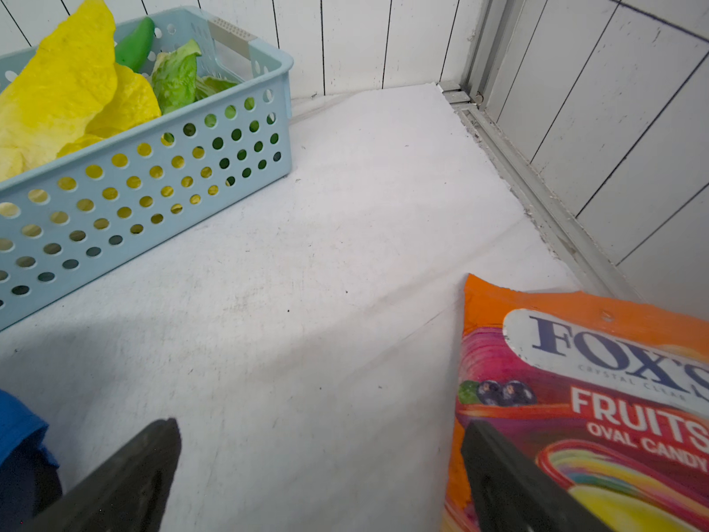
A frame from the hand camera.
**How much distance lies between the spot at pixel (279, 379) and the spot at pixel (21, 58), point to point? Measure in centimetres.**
Roughly 34.6 cm in a straight line.

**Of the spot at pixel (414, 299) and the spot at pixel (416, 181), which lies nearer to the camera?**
The spot at pixel (414, 299) sits closer.

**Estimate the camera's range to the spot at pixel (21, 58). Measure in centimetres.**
Around 22.8 cm.

